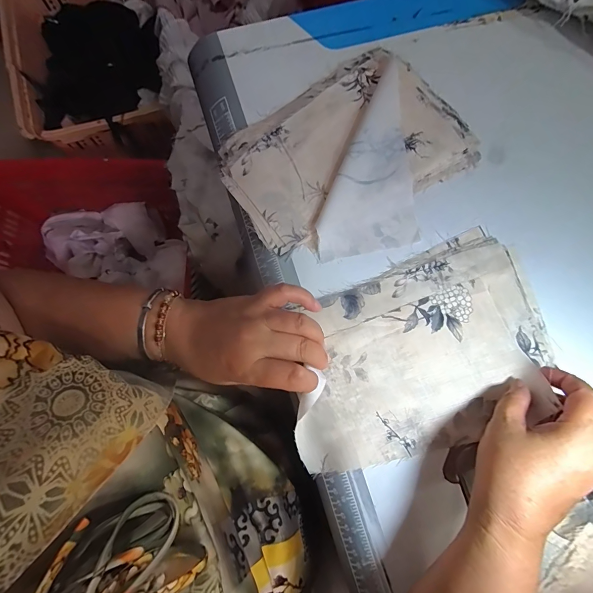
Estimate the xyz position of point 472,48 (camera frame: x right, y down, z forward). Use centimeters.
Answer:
(20.8, -29.3, 38.5)

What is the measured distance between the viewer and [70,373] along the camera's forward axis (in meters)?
0.204

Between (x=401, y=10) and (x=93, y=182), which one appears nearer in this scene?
(x=401, y=10)

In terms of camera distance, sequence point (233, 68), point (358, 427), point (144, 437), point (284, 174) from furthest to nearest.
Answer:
point (233, 68) > point (284, 174) > point (358, 427) > point (144, 437)

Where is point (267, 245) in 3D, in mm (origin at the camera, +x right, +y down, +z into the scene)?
(-29, -51, 326)

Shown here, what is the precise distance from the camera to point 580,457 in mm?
218

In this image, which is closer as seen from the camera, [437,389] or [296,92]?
[437,389]

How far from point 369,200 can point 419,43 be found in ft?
0.717

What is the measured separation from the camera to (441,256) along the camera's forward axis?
328mm

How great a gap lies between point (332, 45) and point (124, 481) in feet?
1.536

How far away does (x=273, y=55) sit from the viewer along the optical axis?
1.231ft

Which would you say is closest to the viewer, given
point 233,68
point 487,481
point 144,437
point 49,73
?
point 144,437

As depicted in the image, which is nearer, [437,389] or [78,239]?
[437,389]

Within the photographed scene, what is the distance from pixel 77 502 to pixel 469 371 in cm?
30.6

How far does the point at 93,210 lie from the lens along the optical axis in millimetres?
1023

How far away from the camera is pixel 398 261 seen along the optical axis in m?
0.329

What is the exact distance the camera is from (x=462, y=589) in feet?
0.682

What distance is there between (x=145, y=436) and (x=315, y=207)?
0.796 ft

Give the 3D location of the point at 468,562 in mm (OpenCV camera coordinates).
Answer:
(112, 174, 213)

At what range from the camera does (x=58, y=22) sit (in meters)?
1.007

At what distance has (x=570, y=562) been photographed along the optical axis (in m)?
0.271

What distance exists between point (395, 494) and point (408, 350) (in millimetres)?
125

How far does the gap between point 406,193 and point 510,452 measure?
245mm
